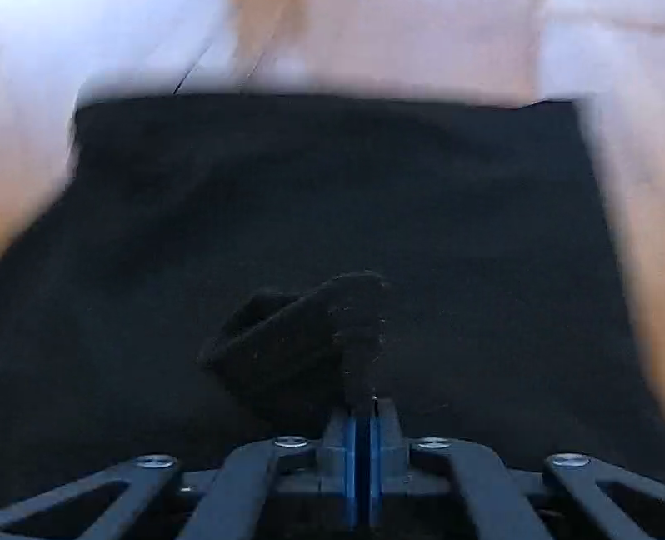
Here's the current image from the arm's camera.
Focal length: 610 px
The camera is separated from pixel x=172, y=332 by 12 inches.
The distance from the camera to pixel x=170, y=146 is 18 inches.
Comparing pixel x=234, y=74 and pixel x=443, y=227, the smaller distance from the camera belongs to pixel x=443, y=227.
Checking pixel x=445, y=293 against pixel x=90, y=61, the farther from the camera turns out to be pixel x=90, y=61.
The distance from pixel x=170, y=146 to pixel x=172, y=332 is 8 inches.
